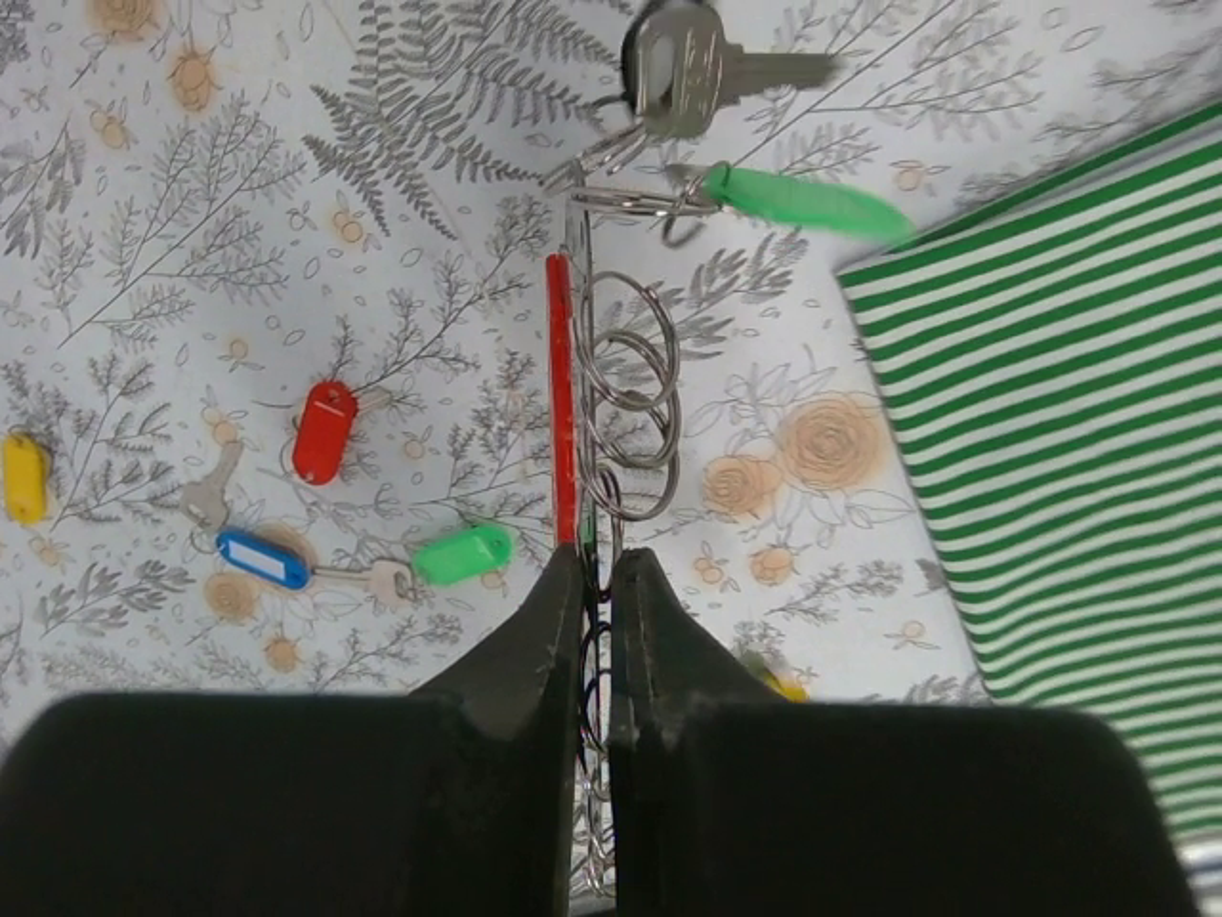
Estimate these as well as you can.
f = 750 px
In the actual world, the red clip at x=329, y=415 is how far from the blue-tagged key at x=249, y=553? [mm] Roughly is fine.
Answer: Looks like 88 mm.
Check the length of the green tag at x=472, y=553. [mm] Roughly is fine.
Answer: It measures roughly 47 mm.
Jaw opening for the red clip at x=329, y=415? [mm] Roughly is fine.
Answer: 21 mm, roughly.
